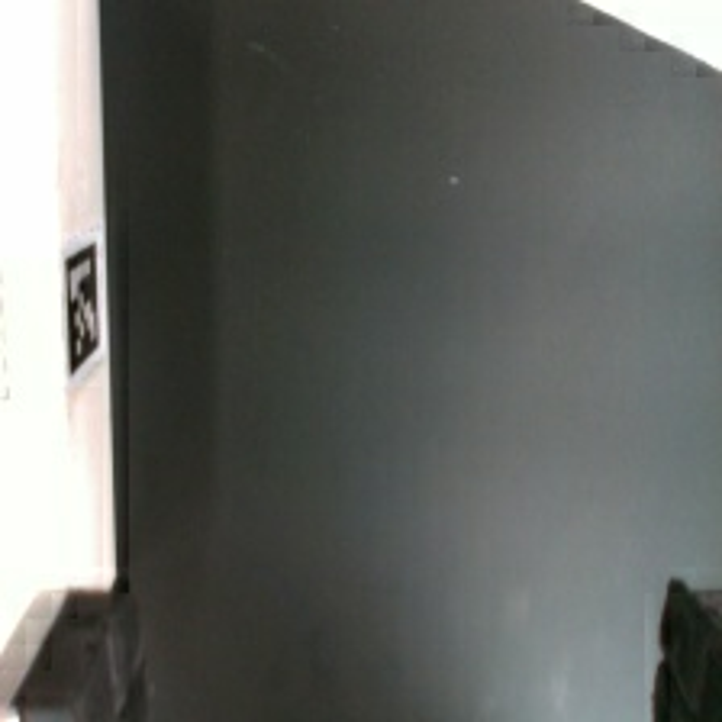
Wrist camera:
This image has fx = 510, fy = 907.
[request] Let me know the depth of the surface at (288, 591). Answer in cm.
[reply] Roughly 19.5 cm
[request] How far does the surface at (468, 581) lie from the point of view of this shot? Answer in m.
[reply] Roughly 0.200 m
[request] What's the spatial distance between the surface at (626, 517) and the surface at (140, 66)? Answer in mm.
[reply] Roughly 199 mm
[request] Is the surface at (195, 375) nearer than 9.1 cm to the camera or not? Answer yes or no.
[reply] No
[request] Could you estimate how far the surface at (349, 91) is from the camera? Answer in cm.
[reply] Roughly 17.0 cm
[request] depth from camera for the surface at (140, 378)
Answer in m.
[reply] Roughly 0.180 m
